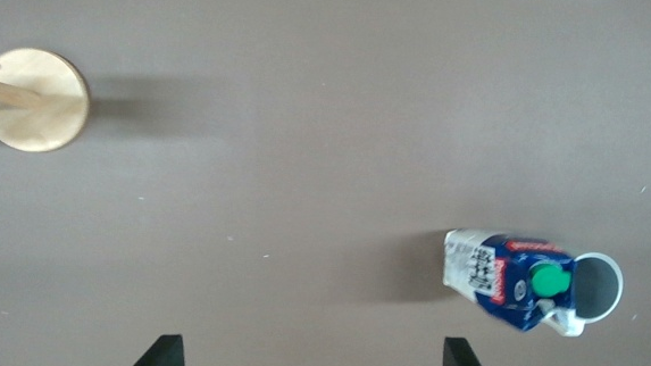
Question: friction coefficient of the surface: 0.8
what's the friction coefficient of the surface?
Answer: the surface's friction coefficient is 0.8.

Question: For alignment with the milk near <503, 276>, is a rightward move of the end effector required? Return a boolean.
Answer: True

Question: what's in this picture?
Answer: a plain greyish-brown surface with a blue and white carton and a white cup at the lower right, a round light wooden object at the left edge, and two dark gripper tips at the bottom.

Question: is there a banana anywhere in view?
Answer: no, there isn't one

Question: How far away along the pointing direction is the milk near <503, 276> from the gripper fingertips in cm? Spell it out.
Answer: Twenty-seven centimetres

